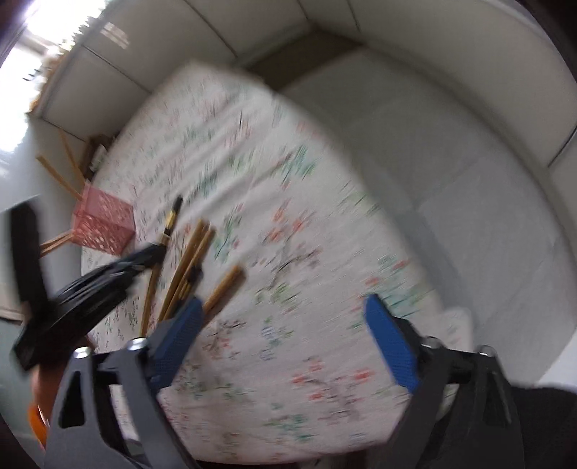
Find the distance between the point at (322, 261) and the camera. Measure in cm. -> 15.1 cm
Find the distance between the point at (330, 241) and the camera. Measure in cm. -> 15.2 cm
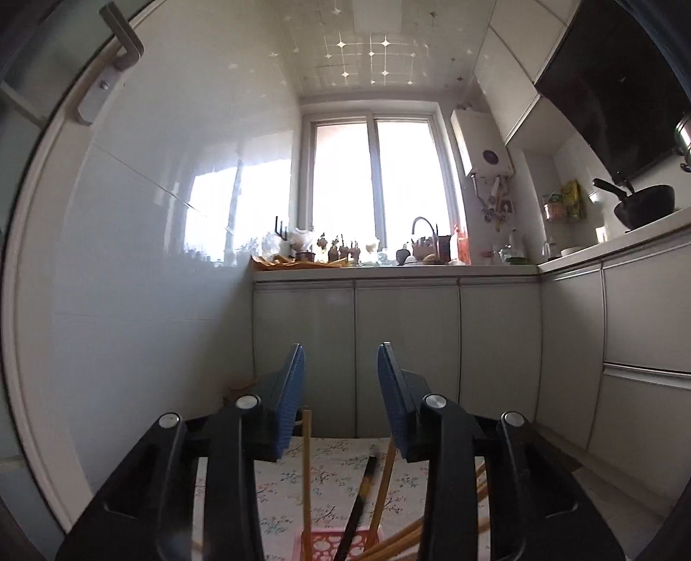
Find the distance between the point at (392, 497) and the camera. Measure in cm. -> 31.5 cm
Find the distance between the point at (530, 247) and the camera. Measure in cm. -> 127.4 cm
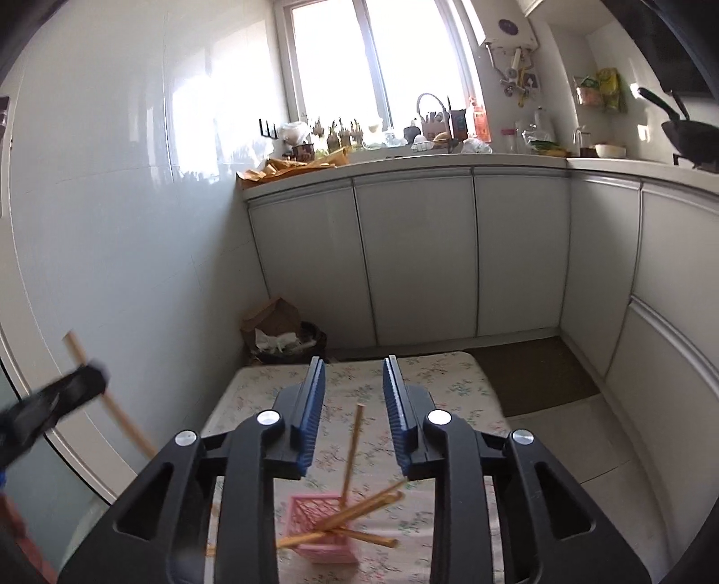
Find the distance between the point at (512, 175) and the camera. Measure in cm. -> 74.6 cm
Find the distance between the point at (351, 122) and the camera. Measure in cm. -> 126.1 cm
